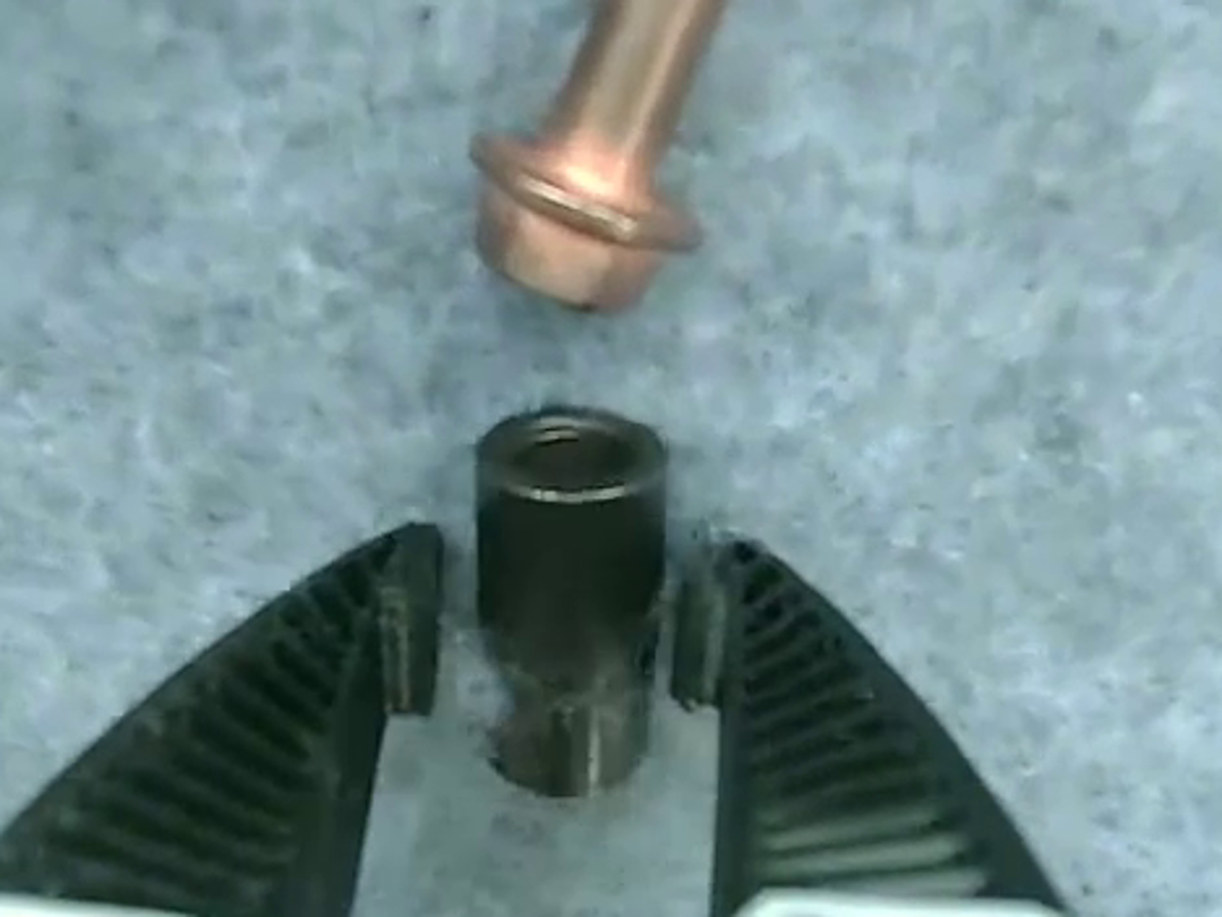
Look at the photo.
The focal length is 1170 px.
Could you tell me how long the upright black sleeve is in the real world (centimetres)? around 4.0 cm
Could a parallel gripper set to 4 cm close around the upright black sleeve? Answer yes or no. yes
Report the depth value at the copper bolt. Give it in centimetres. around 9.4 cm
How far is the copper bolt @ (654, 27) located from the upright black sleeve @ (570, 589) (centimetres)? around 5.1 cm
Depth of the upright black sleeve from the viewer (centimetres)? around 10.9 cm
